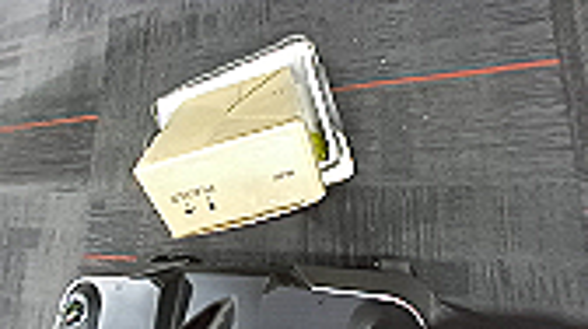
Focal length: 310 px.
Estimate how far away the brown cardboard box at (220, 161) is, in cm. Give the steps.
Real size: about 24.9 cm
Edge pixels: (146, 186), (305, 133)
Apparent size = sqrt((305 - 146)^2 + (186 - 133)^2) = 168 px
Distance = focal length * real size / apparent size = 310 * 24.9 / 168 = 45.9 cm
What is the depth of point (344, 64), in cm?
76.5
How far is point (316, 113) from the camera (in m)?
0.711
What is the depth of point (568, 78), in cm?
60.5
